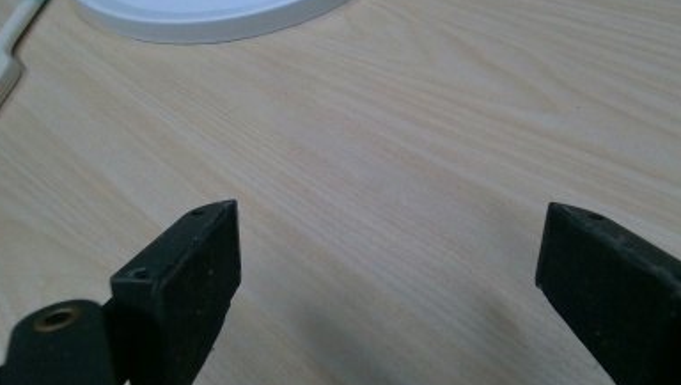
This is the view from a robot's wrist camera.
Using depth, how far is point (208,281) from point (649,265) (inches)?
3.0 in.

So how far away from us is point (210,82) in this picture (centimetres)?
18.1 cm.

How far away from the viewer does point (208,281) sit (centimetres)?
7.4 cm.

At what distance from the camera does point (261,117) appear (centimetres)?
16.5 cm.

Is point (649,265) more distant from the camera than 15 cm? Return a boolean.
False

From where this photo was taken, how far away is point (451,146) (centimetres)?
14.8 cm.

